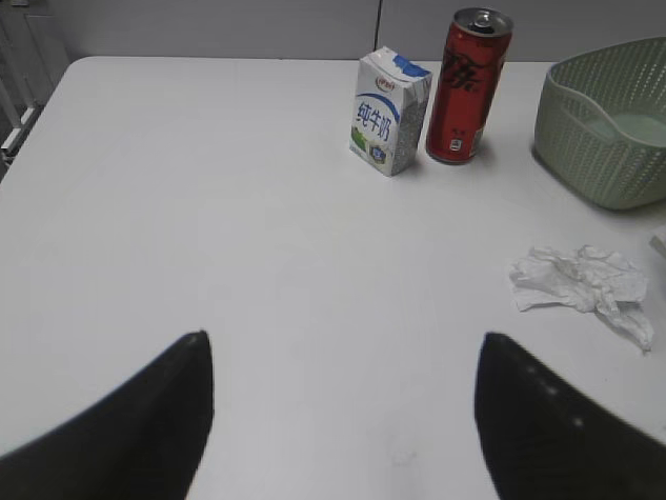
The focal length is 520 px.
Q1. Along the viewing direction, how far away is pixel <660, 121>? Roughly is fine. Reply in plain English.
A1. About 588 mm.

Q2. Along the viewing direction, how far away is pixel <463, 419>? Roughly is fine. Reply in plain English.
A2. About 348 mm.

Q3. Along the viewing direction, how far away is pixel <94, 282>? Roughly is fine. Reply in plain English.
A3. About 410 mm.

